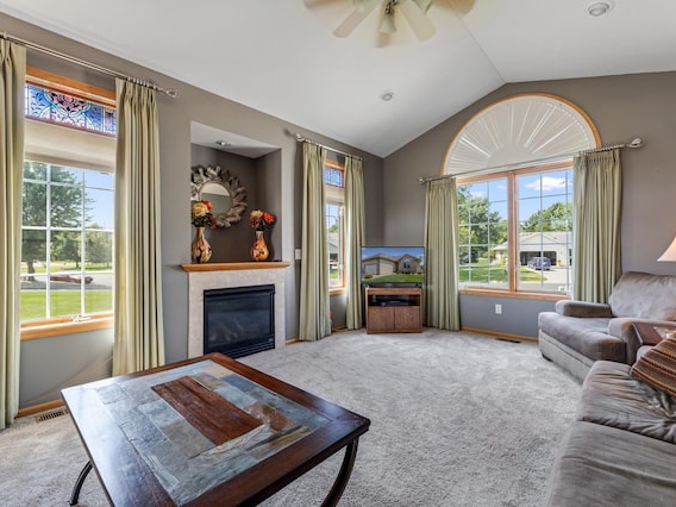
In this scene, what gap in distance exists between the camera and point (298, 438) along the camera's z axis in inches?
45.0

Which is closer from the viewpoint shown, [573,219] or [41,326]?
[41,326]

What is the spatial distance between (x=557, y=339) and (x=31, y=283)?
14.1 ft

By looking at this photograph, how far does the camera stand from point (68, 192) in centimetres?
265

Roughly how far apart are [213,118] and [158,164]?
796 millimetres

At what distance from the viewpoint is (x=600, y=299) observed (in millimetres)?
3349

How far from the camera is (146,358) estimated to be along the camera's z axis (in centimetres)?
273

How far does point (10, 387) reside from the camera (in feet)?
7.25

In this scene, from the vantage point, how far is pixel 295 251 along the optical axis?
13.6 feet

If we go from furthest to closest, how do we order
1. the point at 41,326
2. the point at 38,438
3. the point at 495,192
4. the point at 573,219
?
the point at 495,192 > the point at 573,219 > the point at 41,326 > the point at 38,438

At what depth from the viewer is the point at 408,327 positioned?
4380 millimetres

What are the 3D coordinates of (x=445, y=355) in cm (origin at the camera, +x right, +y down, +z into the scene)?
(115, 108, 342)

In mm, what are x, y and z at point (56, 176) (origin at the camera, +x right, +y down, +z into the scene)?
(-2139, -585, 2606)

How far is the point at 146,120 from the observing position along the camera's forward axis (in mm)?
2785

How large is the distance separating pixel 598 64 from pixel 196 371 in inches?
180

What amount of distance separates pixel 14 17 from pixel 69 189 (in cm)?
114

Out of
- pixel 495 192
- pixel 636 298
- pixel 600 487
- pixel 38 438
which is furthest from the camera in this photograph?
pixel 495 192

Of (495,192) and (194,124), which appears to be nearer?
(194,124)

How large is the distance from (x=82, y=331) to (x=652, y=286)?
15.9 feet

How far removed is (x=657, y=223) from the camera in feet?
10.4

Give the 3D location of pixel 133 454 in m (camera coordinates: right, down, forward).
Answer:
(-0.65, 0.64, 1.08)

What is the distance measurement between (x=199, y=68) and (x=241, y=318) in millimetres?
2432

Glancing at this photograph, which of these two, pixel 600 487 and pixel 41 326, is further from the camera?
pixel 41 326
